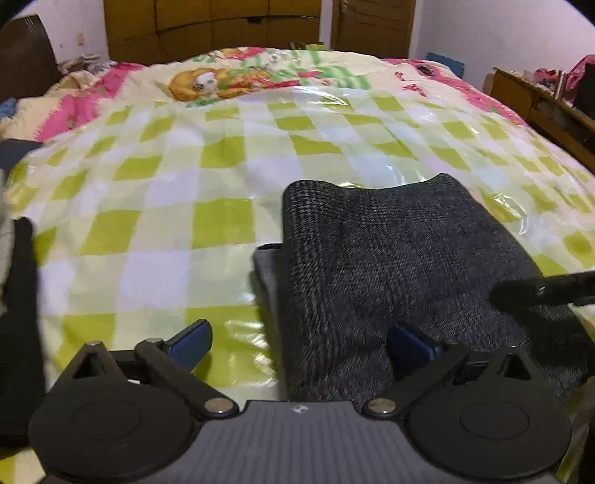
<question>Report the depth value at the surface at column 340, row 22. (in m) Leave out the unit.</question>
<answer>1.828</answer>
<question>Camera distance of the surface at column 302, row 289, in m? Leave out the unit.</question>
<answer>0.134</answer>
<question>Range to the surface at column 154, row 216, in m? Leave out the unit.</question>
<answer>0.226</answer>
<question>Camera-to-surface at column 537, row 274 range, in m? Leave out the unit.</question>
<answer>0.161</answer>
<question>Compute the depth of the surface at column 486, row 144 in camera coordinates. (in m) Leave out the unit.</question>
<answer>0.405</answer>
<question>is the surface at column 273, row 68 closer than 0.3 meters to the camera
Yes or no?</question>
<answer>no</answer>
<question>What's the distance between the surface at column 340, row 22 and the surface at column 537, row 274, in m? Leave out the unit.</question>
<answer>2.748</answer>
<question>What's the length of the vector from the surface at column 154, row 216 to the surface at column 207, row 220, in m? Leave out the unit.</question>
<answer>0.053</answer>
